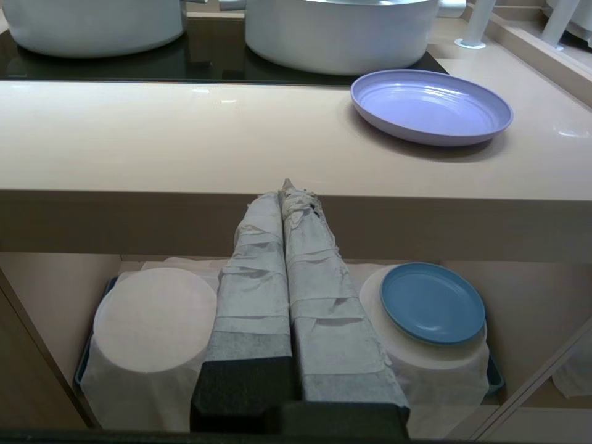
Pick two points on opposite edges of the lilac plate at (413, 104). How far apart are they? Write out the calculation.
Physical size ~ 19.1 cm
Edge pixels: (351, 92), (509, 124)
Size in the image = sqrt((509 - 351)**2 + (124 - 92)**2) = 161 px
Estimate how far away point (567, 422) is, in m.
0.805
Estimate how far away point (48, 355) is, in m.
0.611
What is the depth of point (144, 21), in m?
0.629
